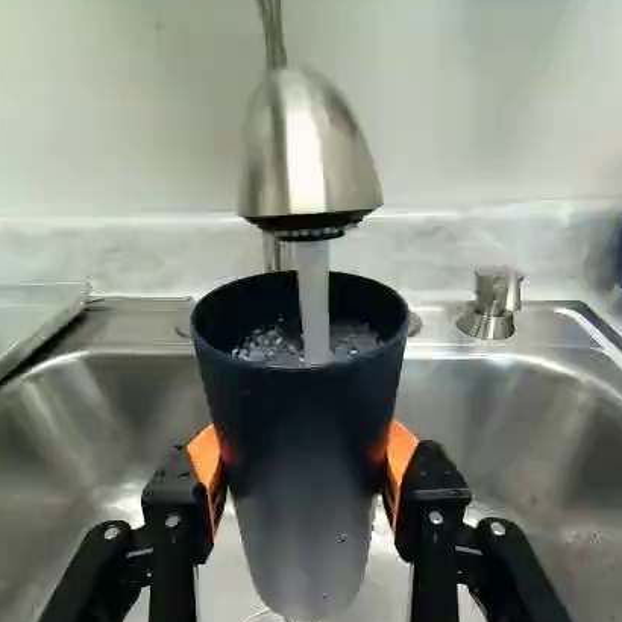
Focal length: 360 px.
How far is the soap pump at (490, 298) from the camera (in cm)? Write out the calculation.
Real size ≈ 6.6 cm
Edges: (482, 338), (498, 267)
Apparent size = √((498 − 482)² + (338 − 267)²) = 73 px
Distance = focal length × real size / apparent size = 360 × 6.6 / 73 = 32.5 cm
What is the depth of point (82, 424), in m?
0.400
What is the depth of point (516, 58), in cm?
32.6
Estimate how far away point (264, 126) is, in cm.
12.8
